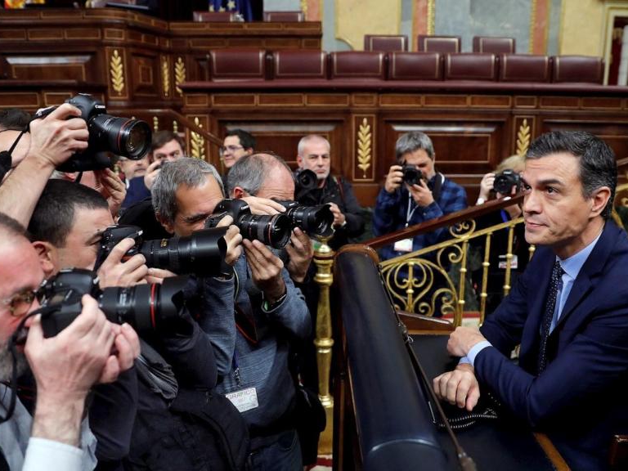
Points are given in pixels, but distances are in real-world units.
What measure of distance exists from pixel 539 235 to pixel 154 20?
21.2ft

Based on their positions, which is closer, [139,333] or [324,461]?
[139,333]

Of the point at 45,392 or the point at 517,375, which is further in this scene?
the point at 517,375

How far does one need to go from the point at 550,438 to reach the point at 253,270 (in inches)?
35.3

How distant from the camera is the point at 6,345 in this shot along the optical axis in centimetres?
87

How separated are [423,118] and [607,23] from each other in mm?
5813

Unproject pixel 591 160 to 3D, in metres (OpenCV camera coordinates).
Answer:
(0.77, -0.21, 1.45)

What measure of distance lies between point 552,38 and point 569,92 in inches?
178

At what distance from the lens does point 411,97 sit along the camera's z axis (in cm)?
486

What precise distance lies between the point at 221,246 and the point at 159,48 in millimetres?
6397

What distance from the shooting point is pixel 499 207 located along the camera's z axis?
233 cm

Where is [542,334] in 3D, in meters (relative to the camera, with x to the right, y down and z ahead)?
(0.66, 0.29, 1.52)

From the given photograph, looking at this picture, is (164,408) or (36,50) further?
(36,50)

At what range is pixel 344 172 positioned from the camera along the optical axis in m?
4.85

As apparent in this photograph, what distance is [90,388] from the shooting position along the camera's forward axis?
88cm

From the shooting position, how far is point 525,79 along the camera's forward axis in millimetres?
5844

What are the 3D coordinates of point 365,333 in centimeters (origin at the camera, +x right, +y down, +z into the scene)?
(9, 17, 91)

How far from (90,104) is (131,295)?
2.44 feet

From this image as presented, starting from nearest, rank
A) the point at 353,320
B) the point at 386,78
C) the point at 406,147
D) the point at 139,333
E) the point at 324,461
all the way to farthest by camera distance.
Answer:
the point at 353,320, the point at 139,333, the point at 324,461, the point at 406,147, the point at 386,78

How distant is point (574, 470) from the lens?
1311 millimetres

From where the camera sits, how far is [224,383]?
1.46 m

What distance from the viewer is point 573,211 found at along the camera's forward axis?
1.44 m

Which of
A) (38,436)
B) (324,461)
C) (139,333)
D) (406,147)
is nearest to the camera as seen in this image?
(38,436)
